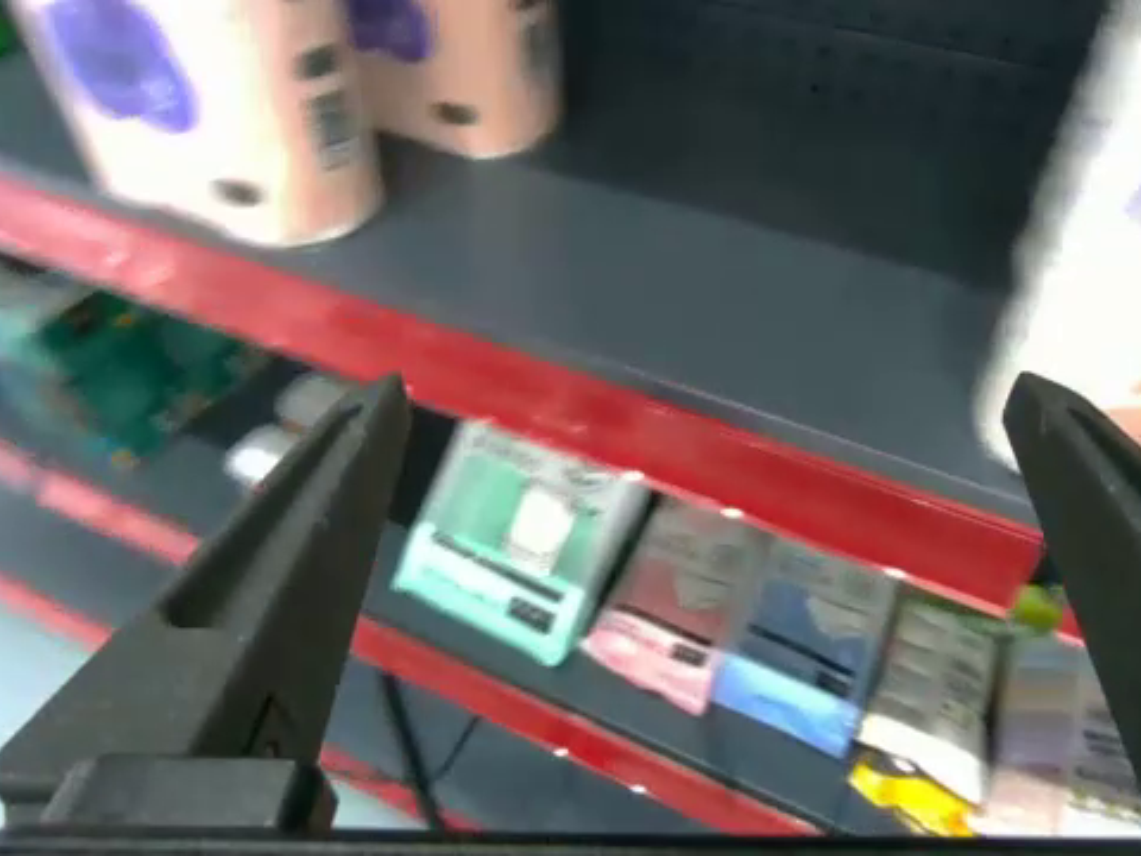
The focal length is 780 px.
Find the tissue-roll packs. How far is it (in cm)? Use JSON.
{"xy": [217, 108], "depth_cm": 34.7}
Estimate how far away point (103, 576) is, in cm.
114.2
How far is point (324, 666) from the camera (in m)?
0.094
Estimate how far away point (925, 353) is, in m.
0.354
